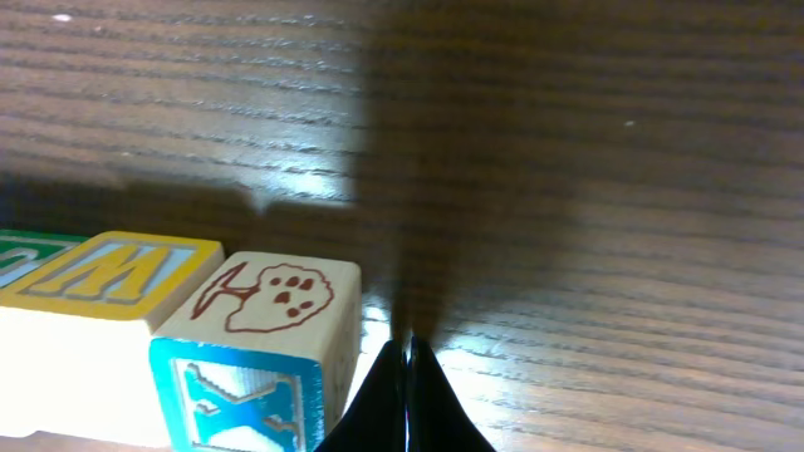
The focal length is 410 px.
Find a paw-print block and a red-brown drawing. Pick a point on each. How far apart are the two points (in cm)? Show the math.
Paw-print block: at (255, 345), depth ≈ 6.8 cm
Red-brown drawing: at (292, 294), depth ≈ 8.0 cm
Difference in the image plane ≈ 0.7 cm
Depth difference = 8.0 - 6.8 = 1.2 cm
Total distance = sqrt(difference in the image plane^2 + depth difference^2) = sqrt(0.7^2 + 1.2^2) = 1.4 cm
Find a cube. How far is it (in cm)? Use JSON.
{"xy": [84, 308], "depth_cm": 7.2}
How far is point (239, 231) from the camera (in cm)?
9.2
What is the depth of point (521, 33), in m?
0.069
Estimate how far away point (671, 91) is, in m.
0.070
